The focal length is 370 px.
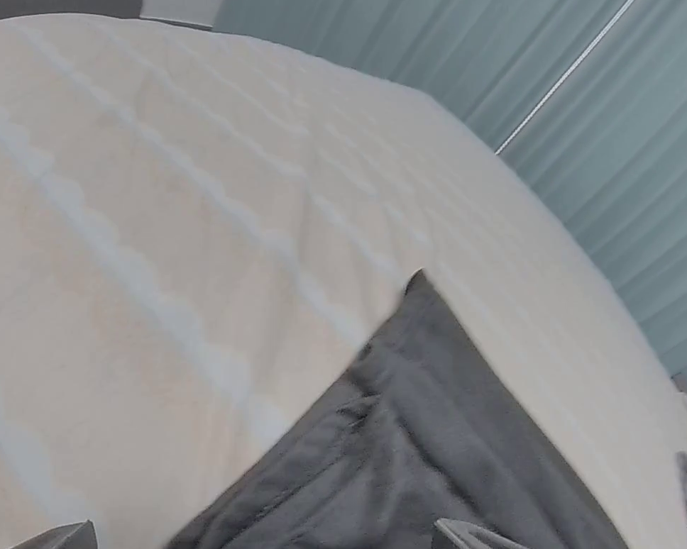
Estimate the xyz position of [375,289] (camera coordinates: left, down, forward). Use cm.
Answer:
(-2.0, 0.9, 23.4)

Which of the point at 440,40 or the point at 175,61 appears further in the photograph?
the point at 440,40

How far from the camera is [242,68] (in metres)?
0.395

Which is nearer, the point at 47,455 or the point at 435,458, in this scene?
the point at 47,455

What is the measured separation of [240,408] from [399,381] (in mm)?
79

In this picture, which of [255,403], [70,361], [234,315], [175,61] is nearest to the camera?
[70,361]

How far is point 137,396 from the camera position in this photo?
0.106 m

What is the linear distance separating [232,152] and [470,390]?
0.701 ft

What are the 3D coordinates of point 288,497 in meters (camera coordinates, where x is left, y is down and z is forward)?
(0.017, 0.076, 0.110)

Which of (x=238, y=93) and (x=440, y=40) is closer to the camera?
(x=238, y=93)

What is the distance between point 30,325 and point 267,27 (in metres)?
2.296

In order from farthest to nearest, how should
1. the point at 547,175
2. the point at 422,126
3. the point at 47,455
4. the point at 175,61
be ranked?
the point at 547,175 → the point at 422,126 → the point at 175,61 → the point at 47,455

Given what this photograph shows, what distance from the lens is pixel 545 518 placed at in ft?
0.565

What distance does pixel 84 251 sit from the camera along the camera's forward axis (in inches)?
5.10

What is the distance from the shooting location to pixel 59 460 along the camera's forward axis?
0.260 feet

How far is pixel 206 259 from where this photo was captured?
0.165 meters

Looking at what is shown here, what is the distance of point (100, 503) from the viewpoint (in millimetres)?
78

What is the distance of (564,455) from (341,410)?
9.22 inches

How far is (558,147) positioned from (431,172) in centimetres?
122.1

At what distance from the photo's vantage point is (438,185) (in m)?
0.485

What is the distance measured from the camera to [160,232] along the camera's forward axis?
0.160 meters

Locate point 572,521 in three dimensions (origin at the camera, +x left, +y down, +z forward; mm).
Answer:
(-153, 144, 184)

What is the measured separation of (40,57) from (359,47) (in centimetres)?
178.1
